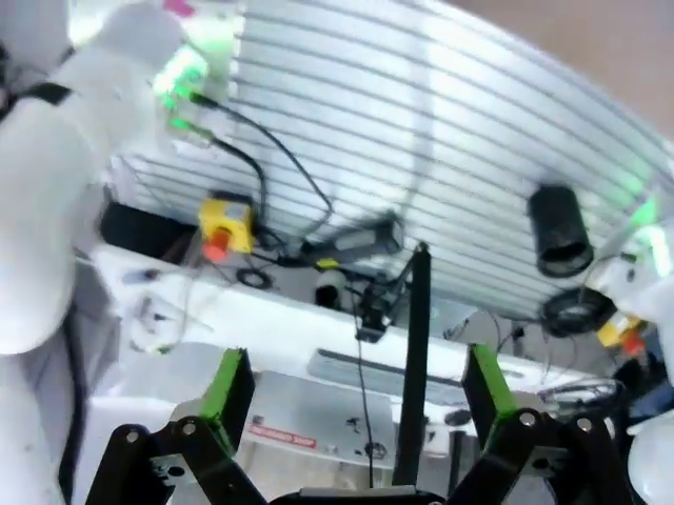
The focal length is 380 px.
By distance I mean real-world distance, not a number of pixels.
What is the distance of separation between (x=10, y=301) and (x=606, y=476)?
0.941 ft

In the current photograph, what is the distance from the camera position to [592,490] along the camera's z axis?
0.211ft

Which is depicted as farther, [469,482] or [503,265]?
[503,265]

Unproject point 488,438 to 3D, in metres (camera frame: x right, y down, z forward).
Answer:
(0.045, 0.053, 0.099)

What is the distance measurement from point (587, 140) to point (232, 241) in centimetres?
53.7

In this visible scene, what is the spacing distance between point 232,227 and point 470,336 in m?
0.486

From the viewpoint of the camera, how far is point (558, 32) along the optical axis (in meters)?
0.197

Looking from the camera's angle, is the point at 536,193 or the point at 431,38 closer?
the point at 431,38

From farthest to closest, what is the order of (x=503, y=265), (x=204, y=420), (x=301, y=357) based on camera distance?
1. (x=301, y=357)
2. (x=503, y=265)
3. (x=204, y=420)

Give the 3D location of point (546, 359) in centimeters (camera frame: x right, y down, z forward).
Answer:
(43.2, 20.6, 69.5)

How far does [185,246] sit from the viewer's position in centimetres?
65.4

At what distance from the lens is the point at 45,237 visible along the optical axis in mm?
206

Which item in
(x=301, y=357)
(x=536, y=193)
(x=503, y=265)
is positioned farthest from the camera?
(x=301, y=357)

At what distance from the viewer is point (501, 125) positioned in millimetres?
414

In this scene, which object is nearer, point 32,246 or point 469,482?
point 469,482

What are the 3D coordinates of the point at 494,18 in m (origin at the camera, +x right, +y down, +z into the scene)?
(0.104, -0.160, 0.203)

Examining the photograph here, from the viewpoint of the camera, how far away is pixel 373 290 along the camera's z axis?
2.180 ft

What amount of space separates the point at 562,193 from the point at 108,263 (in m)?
0.774

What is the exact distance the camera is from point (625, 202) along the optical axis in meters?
0.446

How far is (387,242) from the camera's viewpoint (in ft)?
1.881

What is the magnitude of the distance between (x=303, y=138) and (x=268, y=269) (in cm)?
28.3

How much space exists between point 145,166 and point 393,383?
2.175 feet

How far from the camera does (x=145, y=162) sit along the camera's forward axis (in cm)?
54.3
